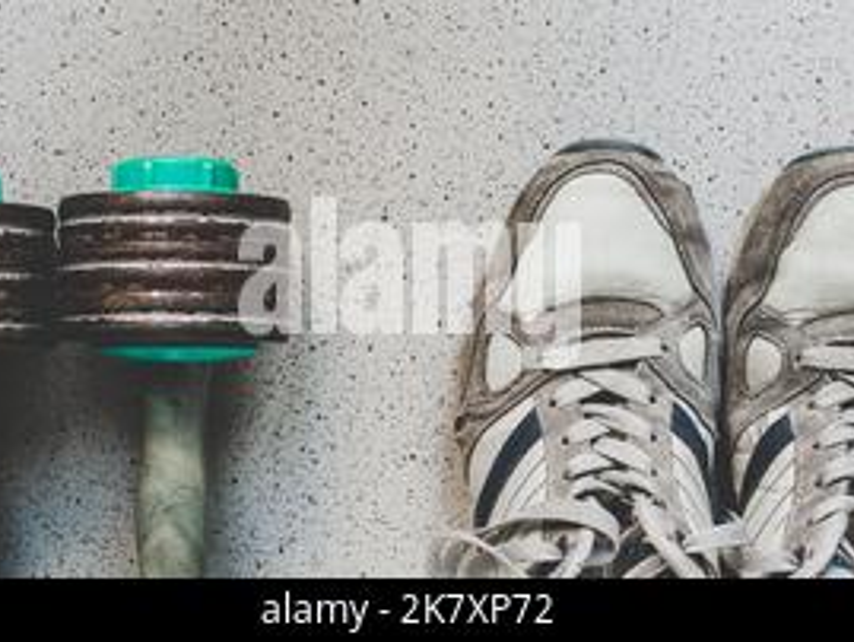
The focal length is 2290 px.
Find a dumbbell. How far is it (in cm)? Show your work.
Location: (173, 316)
Edge pixels: (173, 157), (173, 576)
Apparent span = 576 - 157 = 419 px
Actual span: about 16.6 cm
Depth = focal length * actual span / apparent span = 2290 * 16.6 / 419 = 90.7 cm
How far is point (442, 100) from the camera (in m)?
1.027
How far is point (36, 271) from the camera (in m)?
0.921
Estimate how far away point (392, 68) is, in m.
1.028
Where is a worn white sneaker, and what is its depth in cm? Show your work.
Location: (595, 379)
Edge pixels: (579, 573), (611, 144)
Apparent span = sqrt((611 - 579)^2 + (573 - 144)^2) = 430 px
Actual span: about 18.6 cm
Depth = focal length * actual span / apparent span = 2290 * 18.6 / 430 = 99.1 cm
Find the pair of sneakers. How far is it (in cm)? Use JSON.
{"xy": [728, 389], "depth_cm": 100.5}
